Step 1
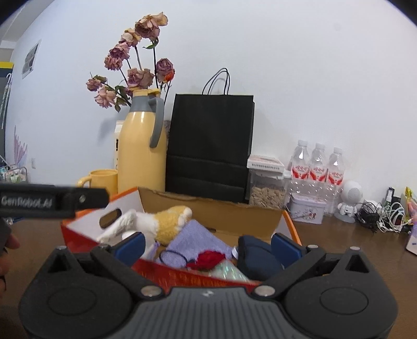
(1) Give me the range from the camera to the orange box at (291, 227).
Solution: Around 29.1 cm.
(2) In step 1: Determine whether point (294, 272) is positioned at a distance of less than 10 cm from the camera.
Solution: yes
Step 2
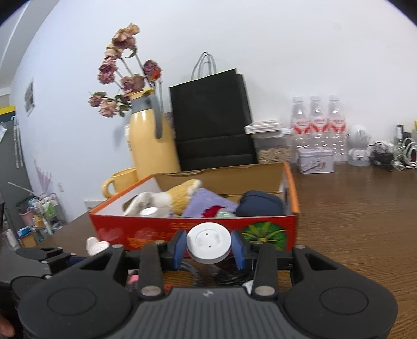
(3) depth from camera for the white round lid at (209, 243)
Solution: Looks like 12.3 cm.
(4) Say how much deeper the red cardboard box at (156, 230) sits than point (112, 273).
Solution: Something like 18.3 cm.
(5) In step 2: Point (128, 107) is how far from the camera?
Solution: Somewhere near 63.2 cm.
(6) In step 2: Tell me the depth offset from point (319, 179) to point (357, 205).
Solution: Estimated -16.0 cm.
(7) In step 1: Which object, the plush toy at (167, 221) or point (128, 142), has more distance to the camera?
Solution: The more distant is point (128, 142).
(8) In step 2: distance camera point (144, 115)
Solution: That's 50.9 cm.
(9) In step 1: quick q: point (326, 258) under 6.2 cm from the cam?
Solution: no
